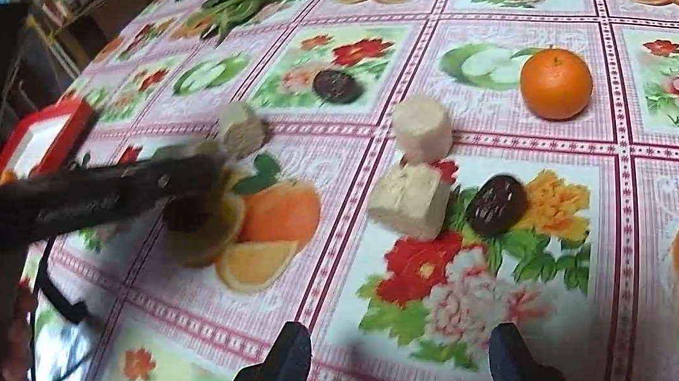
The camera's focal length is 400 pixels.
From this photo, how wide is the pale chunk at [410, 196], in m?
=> I'd put it at 0.029m.
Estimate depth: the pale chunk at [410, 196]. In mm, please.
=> Approximately 144mm.
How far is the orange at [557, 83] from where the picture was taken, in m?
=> The orange at [557, 83] sits about 0.159m away.
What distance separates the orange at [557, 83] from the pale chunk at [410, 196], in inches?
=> The distance is about 3.4in.
